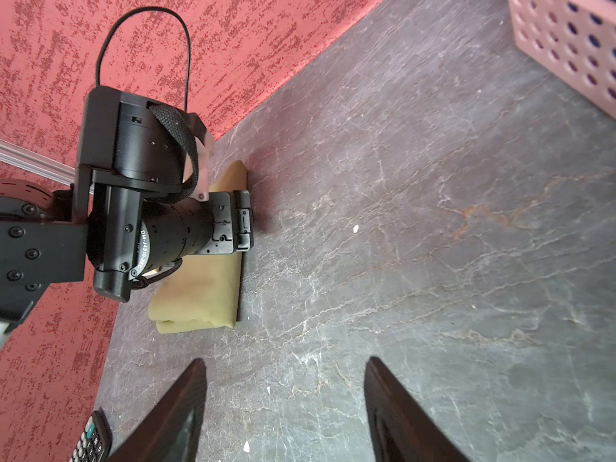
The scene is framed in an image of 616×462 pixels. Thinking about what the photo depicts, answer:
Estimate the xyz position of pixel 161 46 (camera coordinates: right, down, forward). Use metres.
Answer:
(-0.235, -0.276, 0.386)

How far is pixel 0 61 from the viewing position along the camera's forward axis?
0.377 metres

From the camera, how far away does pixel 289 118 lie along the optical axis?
0.397m

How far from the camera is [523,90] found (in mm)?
217

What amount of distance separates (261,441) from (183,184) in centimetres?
24.8

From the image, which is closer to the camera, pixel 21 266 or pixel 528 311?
pixel 21 266

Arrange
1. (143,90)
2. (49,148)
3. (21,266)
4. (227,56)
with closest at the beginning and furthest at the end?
(21,266) < (227,56) < (143,90) < (49,148)

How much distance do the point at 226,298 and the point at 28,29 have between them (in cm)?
48.6

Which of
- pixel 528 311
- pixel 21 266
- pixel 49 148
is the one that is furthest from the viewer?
pixel 49 148

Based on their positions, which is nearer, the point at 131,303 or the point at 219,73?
the point at 219,73

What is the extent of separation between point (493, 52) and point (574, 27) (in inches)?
3.73

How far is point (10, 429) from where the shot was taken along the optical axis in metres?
0.463

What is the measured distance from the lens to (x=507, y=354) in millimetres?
178

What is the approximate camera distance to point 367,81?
31.9 cm

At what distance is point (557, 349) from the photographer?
167 mm

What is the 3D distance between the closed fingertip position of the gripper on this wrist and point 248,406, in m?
0.237

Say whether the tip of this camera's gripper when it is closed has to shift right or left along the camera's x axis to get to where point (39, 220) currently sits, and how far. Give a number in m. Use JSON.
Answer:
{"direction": "left", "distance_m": 0.150}

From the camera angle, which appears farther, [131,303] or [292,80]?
[131,303]

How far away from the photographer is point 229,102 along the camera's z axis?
1.616ft

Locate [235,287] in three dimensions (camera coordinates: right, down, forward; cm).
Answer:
(-9.8, 6.9, 33.8)

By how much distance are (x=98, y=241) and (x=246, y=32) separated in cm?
36.4

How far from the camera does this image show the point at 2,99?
1.433 feet

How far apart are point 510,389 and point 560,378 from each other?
0.97 inches

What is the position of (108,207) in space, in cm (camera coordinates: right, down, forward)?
(-14.0, -1.5, 16.6)

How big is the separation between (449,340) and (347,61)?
1.073ft

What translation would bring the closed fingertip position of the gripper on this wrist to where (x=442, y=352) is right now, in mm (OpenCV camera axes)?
(104, 31, 102)

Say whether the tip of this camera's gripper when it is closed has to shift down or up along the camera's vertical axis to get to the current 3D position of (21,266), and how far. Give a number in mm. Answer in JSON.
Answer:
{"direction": "up", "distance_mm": 30}
